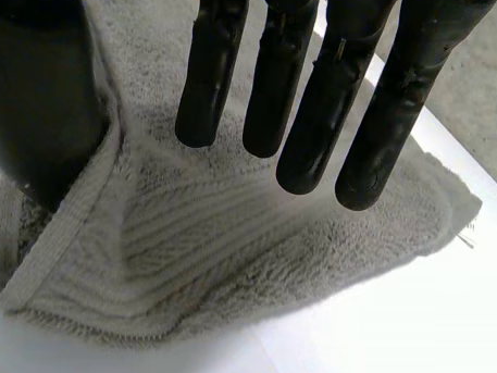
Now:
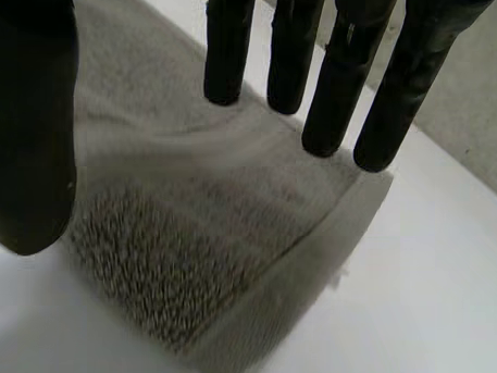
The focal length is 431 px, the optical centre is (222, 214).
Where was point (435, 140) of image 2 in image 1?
out of view
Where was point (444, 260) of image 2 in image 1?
out of view
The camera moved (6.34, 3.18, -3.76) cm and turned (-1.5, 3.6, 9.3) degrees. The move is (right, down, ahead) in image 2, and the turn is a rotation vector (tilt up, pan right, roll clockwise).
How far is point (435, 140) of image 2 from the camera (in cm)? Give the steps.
Match in image 1: out of view, so can't triangulate
Estimated depth ~ 59.2 cm
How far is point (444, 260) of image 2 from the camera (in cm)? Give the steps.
Match in image 1: out of view, so can't triangulate
Estimated depth ~ 33.9 cm
